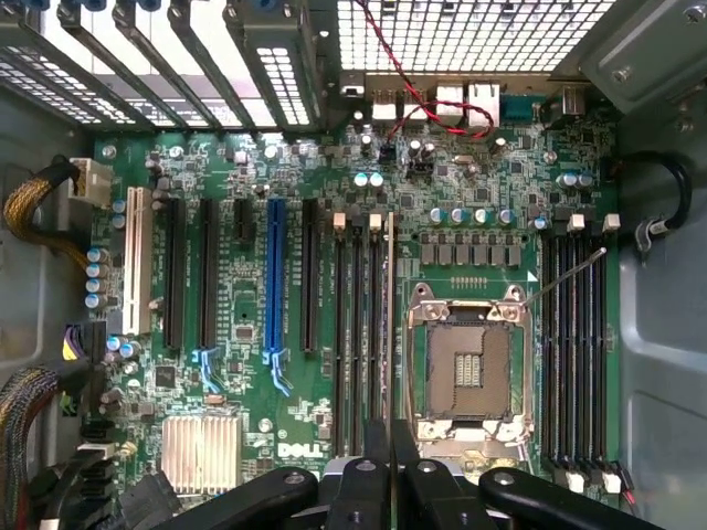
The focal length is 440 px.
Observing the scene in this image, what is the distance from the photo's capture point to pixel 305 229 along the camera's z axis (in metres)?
0.26

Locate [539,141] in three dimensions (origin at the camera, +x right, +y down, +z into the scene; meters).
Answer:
(0.115, -0.079, 0.266)

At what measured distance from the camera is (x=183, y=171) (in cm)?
26.8

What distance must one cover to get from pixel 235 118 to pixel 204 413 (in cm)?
17.6

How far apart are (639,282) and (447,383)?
0.414 feet

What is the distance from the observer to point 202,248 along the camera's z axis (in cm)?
26.0

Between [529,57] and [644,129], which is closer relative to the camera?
[529,57]

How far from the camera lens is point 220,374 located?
264 millimetres

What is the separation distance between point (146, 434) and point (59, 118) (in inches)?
7.56

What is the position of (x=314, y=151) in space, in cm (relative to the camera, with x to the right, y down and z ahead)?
(-2.4, -7.3, 26.8)

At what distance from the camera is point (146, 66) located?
0.19 metres

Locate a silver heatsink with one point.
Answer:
[200, 452]

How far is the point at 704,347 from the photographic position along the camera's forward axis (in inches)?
7.93

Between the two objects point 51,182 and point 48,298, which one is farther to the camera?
point 48,298

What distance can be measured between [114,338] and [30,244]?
6.8 centimetres

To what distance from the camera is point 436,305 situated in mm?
259

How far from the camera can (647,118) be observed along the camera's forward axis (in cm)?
23.3

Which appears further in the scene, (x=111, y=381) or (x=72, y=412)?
(x=111, y=381)
